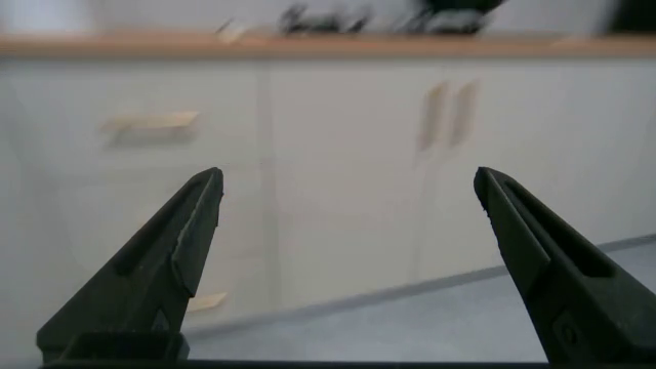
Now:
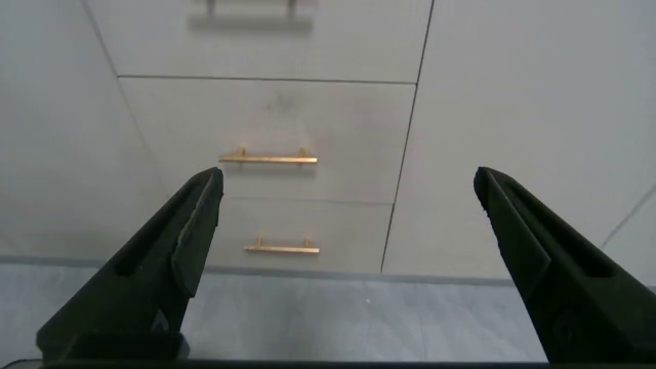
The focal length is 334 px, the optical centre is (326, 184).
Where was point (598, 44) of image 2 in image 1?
[366, 135]
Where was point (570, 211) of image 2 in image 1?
[396, 236]
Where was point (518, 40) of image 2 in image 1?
[325, 136]
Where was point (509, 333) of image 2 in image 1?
[385, 338]
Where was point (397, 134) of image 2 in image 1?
[269, 200]
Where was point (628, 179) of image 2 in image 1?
[418, 208]
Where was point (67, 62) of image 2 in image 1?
[10, 177]
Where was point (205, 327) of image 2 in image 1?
out of view
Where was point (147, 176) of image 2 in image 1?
[69, 264]
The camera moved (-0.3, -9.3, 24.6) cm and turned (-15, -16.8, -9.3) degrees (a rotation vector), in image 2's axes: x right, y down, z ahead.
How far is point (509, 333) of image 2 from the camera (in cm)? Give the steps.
Same point in image 1: (385, 338)
Lens distortion: small
Without the rotation = (385, 338) rotated by (15, 16.8, 9.3) degrees = (465, 265)
Shift in y = 265 - 333 = -68 px
Pixels from centre = 265 - 184 = 81 px
Depth = (focal length · move down - pixels from centre · move ahead) / shift = (334 · (-9.3) - 81 · 24.6) / (-68) = (-3106.2 - 1992.6) / (-68) = -5098.8 / (-68) = 75.0 cm
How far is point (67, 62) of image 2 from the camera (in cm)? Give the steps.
Same point in image 1: (10, 177)
Lens distortion: small
Without the rotation = (10, 177) rotated by (15, 16.8, 9.3) degrees = (158, 59)
Shift in x = 158 - 67 = 91 px
Pixels from centre = 158 - 326 = -168 px
Depth = (focal length · move right - pixels from centre · move ahead) / shift = (334 · (-0.3) - (-168) · 24.6) / 91 = (-100.2 - (-4132.8)) / 91 = 4032.6 / 91 = 44.3 cm
